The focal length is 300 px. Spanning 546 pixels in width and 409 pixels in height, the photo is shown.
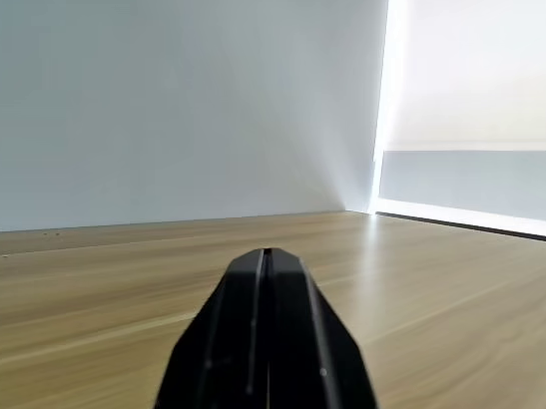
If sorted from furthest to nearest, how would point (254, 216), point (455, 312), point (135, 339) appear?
point (254, 216), point (455, 312), point (135, 339)

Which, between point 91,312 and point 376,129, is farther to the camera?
point 376,129

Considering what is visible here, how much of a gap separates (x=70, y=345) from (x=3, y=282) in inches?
6.75

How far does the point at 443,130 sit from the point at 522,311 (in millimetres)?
670

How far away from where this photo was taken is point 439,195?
90.1 cm

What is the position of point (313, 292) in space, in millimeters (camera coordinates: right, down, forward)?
(10, 21, 70)

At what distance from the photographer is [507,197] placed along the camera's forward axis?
79.9 centimetres

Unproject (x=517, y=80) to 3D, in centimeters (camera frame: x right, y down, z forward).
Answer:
(59.5, -30.2, 77.3)

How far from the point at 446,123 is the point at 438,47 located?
210 mm

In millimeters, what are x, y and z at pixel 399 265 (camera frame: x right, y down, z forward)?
(195, 95, 469)

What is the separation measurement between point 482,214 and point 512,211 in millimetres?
64

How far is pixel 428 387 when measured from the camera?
217mm

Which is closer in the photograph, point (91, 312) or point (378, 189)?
point (91, 312)

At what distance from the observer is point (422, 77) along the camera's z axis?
0.913 metres

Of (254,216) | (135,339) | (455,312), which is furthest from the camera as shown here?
(254,216)

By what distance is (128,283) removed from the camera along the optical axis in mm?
342

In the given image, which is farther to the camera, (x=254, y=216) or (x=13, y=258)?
(x=254, y=216)

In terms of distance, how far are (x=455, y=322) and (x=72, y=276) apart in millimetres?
431

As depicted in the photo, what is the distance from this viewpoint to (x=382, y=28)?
950 millimetres

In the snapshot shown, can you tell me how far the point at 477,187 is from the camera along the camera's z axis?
0.841 m

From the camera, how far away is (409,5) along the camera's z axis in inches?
36.29

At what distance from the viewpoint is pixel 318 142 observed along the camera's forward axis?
0.885 metres

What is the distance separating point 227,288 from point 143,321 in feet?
0.795
